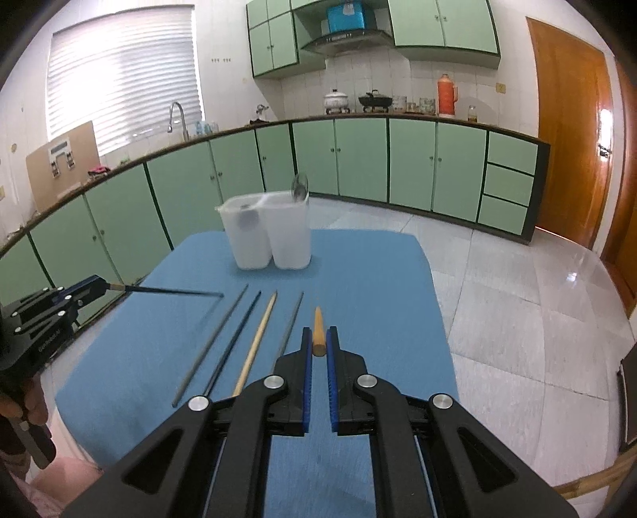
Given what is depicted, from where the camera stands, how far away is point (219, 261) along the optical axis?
0.49m

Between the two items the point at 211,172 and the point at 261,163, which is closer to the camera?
the point at 211,172

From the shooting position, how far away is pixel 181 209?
142.6 centimetres

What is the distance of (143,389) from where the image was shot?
0.24 metres

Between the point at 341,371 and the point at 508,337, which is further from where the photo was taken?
the point at 508,337

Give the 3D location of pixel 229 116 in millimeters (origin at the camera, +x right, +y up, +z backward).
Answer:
(-886, 1536, -1946)

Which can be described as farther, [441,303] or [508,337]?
[441,303]

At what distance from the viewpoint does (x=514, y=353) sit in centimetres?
72.0

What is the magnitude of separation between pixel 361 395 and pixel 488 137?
5.842ft

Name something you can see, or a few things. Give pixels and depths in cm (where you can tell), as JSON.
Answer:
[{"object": "spoon", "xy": [299, 187], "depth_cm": 39.3}, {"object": "black chopstick", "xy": [175, 291]}, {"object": "wooden chopstick", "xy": [319, 331]}, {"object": "blue mat", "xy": [358, 271], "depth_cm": 41.7}]

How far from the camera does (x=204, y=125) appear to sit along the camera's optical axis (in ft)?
5.77

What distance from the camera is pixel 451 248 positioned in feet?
4.53

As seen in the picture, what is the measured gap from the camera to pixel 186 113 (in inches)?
62.43

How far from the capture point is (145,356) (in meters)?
0.28

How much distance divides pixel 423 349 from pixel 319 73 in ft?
9.23

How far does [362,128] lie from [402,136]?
0.33 meters

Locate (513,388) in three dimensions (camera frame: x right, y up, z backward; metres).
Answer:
(0.714, -0.429, -0.604)

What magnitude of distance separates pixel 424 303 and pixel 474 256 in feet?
4.11
